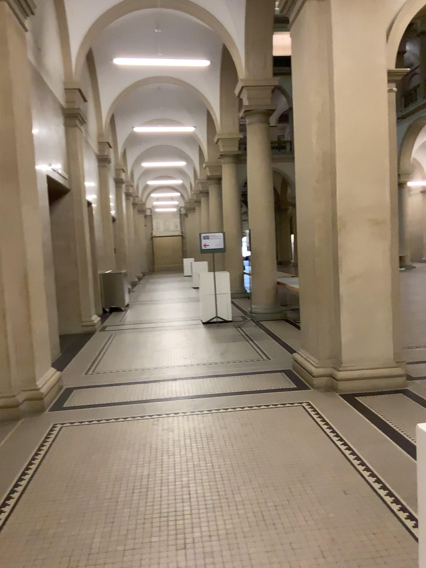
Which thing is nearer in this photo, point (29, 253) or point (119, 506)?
point (119, 506)

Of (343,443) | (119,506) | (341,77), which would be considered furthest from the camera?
(341,77)

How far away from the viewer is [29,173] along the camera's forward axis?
4.57 metres

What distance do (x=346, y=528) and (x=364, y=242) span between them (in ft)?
9.57

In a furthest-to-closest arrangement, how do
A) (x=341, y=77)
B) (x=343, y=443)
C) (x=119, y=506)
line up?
(x=341, y=77) → (x=343, y=443) → (x=119, y=506)

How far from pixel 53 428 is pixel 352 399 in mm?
2722

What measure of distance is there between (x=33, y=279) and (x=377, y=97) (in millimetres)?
3821

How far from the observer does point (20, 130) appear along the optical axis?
14.8 feet

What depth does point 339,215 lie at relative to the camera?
15.5ft

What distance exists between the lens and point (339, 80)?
15.4ft

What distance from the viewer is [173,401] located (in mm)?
4605

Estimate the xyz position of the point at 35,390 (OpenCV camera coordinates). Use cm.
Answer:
(-179, 108, 472)

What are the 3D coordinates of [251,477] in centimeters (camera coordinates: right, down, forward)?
(24, 127, 307)

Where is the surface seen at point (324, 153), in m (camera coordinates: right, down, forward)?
(1.13, -1.32, 4.82)

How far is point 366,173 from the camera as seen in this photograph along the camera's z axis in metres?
4.66

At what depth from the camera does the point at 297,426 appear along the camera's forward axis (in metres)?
3.87

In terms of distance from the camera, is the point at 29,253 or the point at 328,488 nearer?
the point at 328,488

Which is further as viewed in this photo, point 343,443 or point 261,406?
point 261,406

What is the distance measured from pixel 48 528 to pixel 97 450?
3.19ft

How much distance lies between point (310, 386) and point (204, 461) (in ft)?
6.08

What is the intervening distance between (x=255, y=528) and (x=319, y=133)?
148 inches

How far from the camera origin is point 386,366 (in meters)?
4.81

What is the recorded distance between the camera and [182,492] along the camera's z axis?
114 inches
